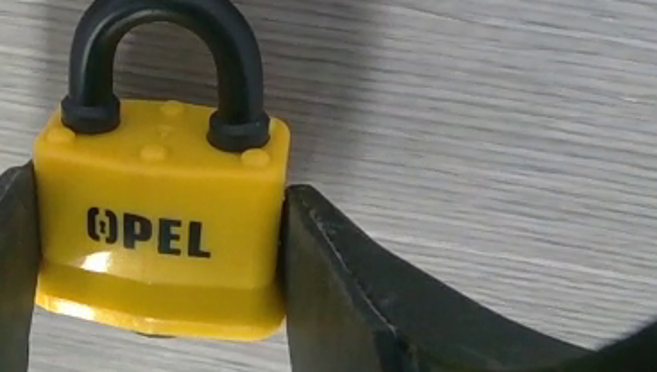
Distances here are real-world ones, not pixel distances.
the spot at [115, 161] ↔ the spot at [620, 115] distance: 9.6 centimeters
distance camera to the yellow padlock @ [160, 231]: 13.2 centimeters
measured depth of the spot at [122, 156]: 12.8 centimeters
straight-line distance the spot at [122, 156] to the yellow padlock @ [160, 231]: 1.5 centimeters
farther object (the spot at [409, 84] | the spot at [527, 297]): the spot at [527, 297]
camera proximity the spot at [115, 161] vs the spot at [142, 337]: the spot at [115, 161]
